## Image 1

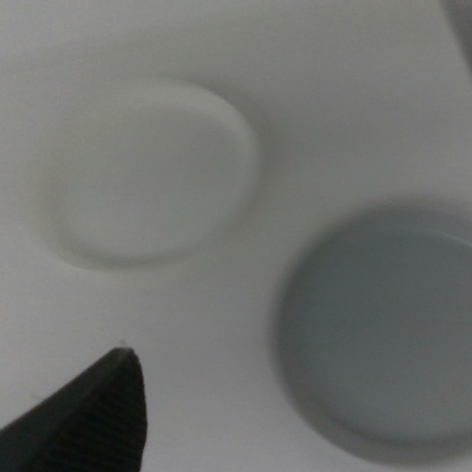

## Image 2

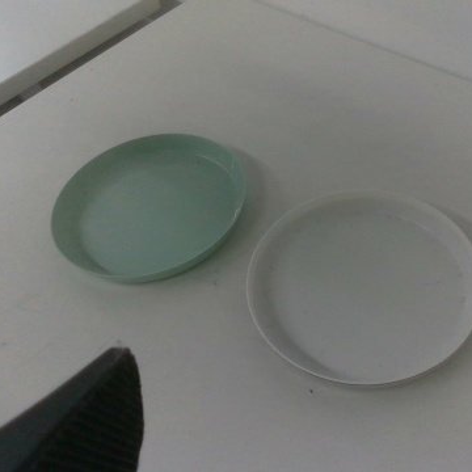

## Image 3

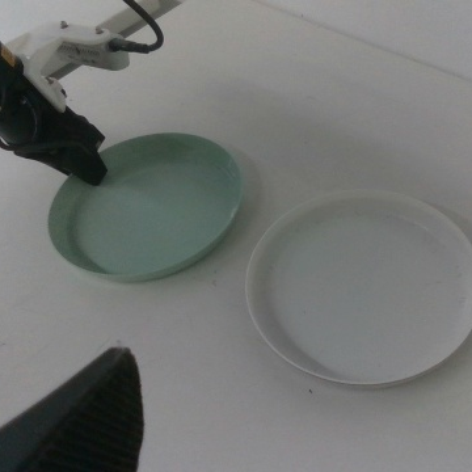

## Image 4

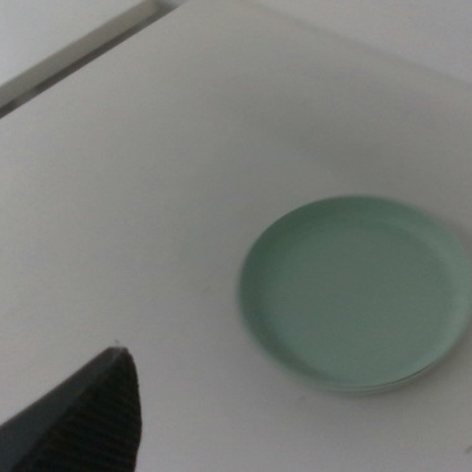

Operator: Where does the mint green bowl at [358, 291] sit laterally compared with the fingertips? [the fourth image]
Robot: right: 0.051 meters
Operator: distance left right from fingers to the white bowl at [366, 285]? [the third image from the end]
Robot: right: 0.058 meters
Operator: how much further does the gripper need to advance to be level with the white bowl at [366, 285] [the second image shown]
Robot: 0.349 meters
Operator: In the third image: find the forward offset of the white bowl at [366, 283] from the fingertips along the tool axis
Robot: 0.347 meters
